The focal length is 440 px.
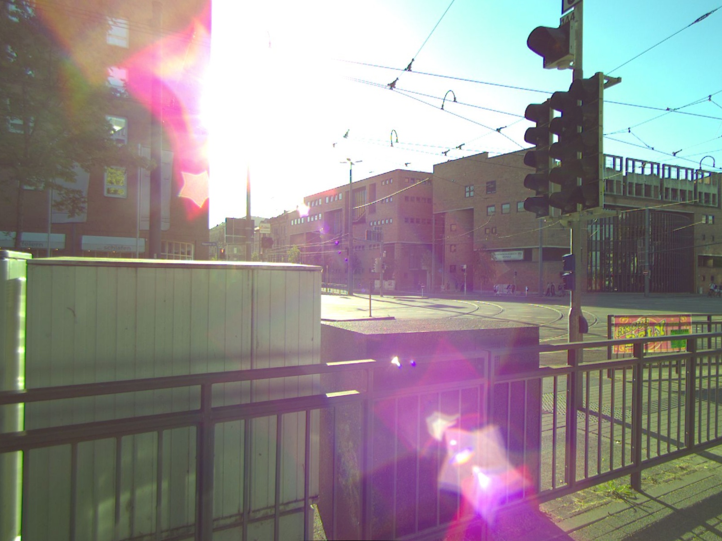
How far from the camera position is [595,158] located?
450cm

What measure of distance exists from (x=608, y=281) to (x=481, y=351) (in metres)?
65.0

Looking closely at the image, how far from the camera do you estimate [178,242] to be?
92.7ft

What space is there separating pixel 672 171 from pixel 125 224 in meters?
81.7

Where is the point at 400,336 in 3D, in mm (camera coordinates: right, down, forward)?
(1040, 1689, 11852)

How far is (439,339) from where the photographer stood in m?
11.4

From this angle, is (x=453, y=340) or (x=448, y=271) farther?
(x=448, y=271)

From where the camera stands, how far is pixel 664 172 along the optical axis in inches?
2862

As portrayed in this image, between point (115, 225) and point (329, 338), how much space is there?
64.0 feet

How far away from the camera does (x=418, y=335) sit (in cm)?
1197

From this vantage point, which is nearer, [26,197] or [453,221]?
[26,197]

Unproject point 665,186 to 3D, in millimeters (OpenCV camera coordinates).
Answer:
(49285, -13031, 72698)

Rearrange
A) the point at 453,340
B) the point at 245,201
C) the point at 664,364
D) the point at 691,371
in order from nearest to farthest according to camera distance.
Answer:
the point at 691,371 → the point at 664,364 → the point at 453,340 → the point at 245,201

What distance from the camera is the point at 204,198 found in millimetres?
27493

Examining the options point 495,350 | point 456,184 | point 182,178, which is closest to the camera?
point 495,350

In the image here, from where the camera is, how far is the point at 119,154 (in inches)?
495

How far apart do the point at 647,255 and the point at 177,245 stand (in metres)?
57.7

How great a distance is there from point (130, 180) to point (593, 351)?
2513 centimetres

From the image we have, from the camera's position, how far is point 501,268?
6708 cm

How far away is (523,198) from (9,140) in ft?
41.1

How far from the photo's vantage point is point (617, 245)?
65593 millimetres

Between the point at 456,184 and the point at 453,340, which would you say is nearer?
the point at 453,340

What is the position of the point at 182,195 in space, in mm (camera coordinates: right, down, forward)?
(-10804, -4373, 26866)
